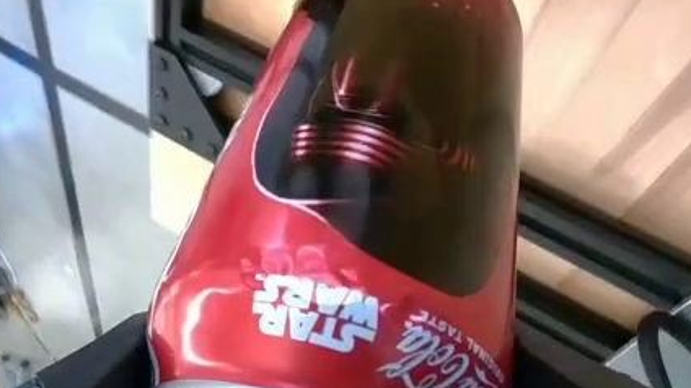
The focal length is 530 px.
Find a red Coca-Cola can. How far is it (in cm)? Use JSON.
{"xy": [356, 233], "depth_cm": 7.5}
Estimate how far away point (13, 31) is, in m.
1.678
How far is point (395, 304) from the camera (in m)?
0.071
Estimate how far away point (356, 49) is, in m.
0.095
